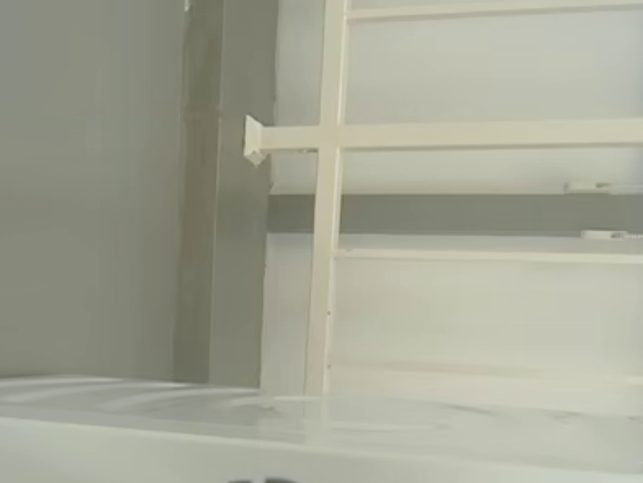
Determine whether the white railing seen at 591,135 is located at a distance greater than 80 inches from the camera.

nope

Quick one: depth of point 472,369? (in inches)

48.4 inches

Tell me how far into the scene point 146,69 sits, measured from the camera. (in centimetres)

114.4 centimetres

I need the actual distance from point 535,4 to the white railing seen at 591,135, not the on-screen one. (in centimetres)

22.8 centimetres

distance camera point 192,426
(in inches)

21.3 inches

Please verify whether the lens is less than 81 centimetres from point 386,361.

nope

